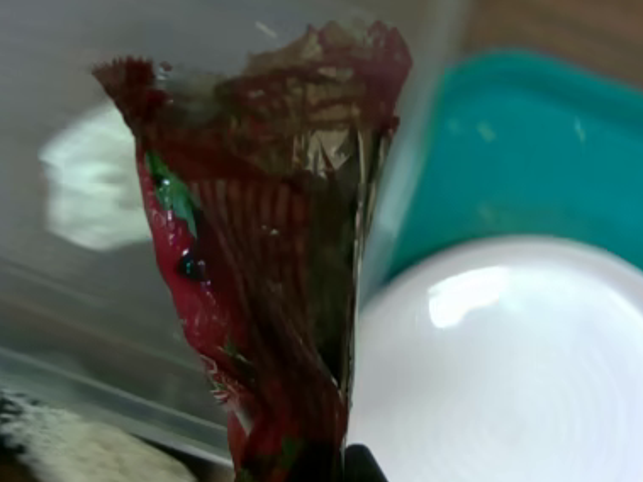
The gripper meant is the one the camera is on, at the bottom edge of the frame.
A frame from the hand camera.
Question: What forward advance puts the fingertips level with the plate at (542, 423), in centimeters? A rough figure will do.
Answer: 14 centimeters

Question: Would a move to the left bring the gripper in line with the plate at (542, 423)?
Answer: no

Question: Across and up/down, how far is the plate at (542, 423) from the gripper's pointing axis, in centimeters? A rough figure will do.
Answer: 10 centimeters to the right, 12 centimeters down

